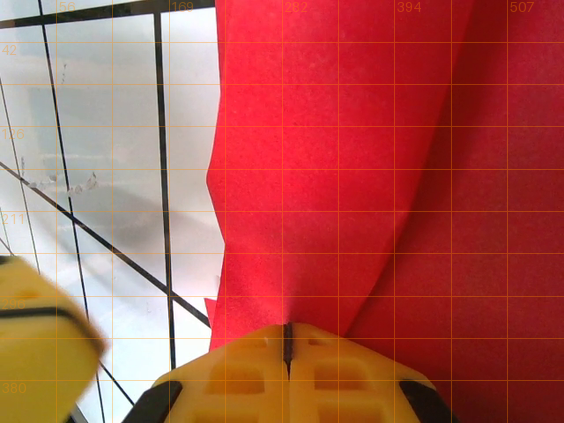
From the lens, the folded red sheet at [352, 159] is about 2.7 inches away.
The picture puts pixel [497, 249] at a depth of 2.3 inches.
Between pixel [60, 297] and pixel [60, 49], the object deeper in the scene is pixel [60, 49].
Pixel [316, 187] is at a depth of 2.9 inches.
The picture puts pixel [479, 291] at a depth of 2.4 inches.
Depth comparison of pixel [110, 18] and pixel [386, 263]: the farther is pixel [110, 18].
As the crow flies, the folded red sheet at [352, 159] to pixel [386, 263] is 0.9 inches.
